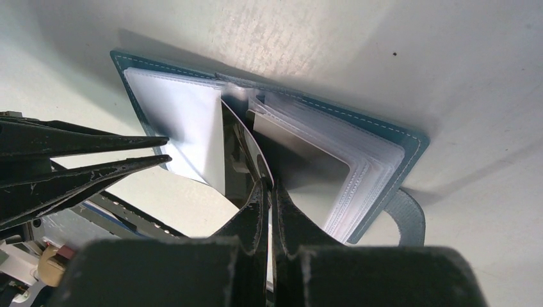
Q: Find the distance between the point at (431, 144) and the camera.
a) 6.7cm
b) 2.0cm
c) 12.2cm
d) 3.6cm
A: c) 12.2cm
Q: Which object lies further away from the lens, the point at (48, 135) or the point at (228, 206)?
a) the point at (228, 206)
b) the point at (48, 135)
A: a) the point at (228, 206)
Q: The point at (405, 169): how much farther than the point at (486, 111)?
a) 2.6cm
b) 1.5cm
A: a) 2.6cm
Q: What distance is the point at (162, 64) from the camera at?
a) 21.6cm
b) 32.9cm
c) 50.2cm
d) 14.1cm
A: d) 14.1cm
